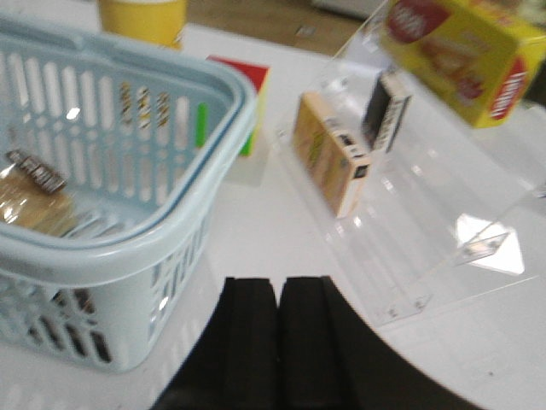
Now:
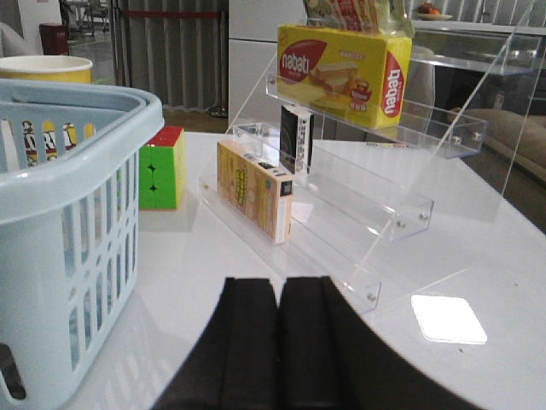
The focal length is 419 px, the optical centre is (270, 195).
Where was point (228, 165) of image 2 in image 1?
[307, 122]
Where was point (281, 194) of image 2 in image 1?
[355, 177]
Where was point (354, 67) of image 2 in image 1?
[473, 56]
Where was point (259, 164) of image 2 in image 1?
[339, 137]
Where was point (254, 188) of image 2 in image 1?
[328, 159]
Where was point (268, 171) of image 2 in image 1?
[346, 149]
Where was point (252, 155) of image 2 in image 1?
[334, 122]
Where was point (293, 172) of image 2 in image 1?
[371, 150]
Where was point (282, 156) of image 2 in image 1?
[365, 128]
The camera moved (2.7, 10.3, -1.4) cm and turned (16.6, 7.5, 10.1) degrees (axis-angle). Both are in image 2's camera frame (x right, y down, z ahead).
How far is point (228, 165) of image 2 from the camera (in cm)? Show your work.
Match in image 1: (307, 122)
Lens distortion: small
Without the rotation = (307, 122) rotated by (-16.6, -7.5, -10.1) degrees = (249, 243)
Disparity in y = 243 - 165 = 78 px
Pixels from centre = 243 - 195 = 48 px
Depth = (focal length * move down - pixels from centre * move ahead) / disparity = (419 * 10.3 - 48 * (-1.4)) / 78 = (4315.7 - (-67.2)) / 78 = 4382.9 / 78 = 56.2 cm
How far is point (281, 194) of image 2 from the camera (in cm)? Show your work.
Match in image 1: (355, 177)
Lens distortion: small
Without the rotation = (355, 177) rotated by (-16.6, -7.5, -10.1) degrees = (307, 289)
Disparity in y = 289 - 194 = 95 px
Pixels from centre = 289 - 195 = 94 px
Depth = (focal length * move down - pixels from centre * move ahead) / disparity = (419 * 10.3 - 94 * (-1.4)) / 95 = (4315.7 - (-131.6)) / 95 = 4447.3 / 95 = 46.8 cm
